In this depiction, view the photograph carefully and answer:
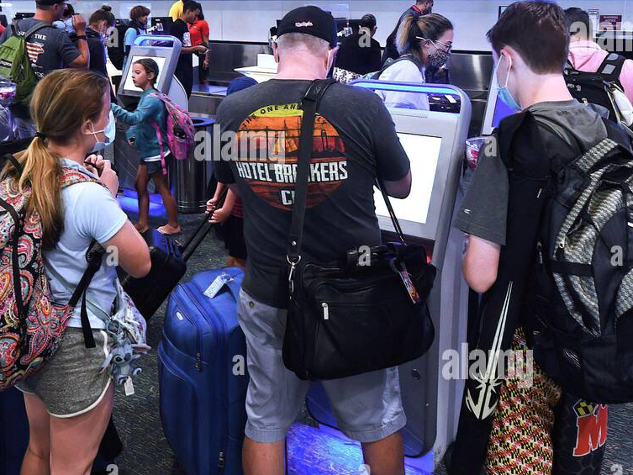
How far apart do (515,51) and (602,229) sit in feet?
1.44

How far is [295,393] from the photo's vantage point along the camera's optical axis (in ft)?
6.65

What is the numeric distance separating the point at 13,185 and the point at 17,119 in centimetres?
266

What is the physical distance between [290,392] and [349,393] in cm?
16

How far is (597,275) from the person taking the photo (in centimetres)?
158

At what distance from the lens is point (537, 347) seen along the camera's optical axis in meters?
1.70

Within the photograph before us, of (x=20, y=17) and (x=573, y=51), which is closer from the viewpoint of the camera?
(x=573, y=51)

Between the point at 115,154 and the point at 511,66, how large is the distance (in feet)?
16.3

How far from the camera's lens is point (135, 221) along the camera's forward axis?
542cm

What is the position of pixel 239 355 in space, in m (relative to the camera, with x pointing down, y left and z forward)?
(0.35, 0.24, 2.28)

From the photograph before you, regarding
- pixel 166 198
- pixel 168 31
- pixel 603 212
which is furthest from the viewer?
pixel 168 31

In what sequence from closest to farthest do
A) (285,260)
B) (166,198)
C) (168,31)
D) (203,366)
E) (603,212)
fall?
(603,212)
(285,260)
(203,366)
(166,198)
(168,31)

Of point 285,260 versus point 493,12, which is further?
point 493,12

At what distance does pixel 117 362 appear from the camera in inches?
75.4

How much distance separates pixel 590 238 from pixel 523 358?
33cm

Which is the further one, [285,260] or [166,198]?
[166,198]

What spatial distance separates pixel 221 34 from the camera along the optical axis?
42.1 feet

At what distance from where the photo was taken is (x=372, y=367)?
1.88m

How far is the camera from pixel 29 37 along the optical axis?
4.04m

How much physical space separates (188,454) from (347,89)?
1.27 m

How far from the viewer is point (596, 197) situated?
1.60 meters

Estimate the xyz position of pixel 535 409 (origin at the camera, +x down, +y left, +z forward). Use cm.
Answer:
(39, -49, 180)

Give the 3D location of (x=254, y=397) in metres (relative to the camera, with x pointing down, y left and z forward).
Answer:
(0.42, 0.17, 2.02)
